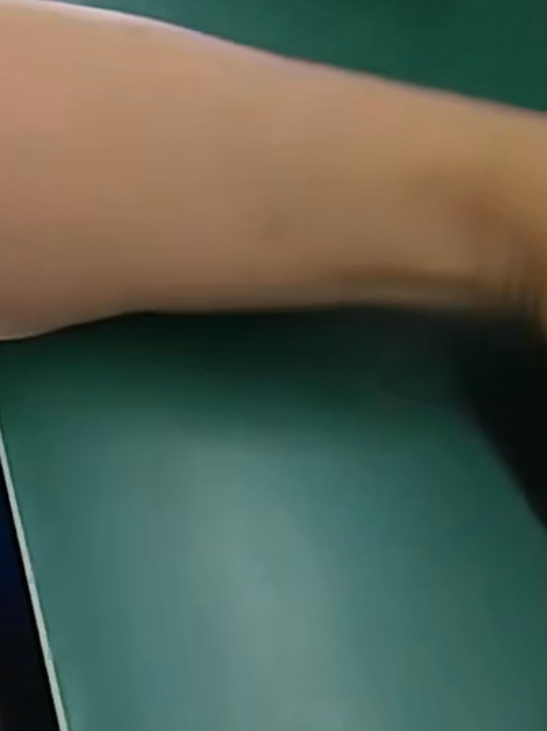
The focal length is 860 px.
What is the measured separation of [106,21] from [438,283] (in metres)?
0.115

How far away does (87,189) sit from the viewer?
23.7 centimetres

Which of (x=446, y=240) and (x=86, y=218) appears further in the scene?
(x=86, y=218)

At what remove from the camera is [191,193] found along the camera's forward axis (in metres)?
0.232

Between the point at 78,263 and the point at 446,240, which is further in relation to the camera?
the point at 78,263

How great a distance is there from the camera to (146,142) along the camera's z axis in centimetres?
23.1

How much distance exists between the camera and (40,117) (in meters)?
0.231

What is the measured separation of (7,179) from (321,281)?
93 mm

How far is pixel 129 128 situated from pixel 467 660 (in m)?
0.183

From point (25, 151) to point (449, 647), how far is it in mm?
192

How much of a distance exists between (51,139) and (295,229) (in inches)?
2.89

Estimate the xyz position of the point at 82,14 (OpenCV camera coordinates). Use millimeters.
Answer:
(-53, -98, 232)

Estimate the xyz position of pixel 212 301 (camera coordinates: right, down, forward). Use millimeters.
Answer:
(-18, -19, 251)

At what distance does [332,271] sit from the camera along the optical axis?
9.17 inches

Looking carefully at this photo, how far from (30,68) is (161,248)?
0.060 metres

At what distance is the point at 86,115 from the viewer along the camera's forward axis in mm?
230

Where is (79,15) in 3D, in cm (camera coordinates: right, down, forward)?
(-5.4, -9.7, 23.1)

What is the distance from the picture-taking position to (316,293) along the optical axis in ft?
0.787

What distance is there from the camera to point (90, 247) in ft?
0.792

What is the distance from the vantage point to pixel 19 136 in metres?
0.232
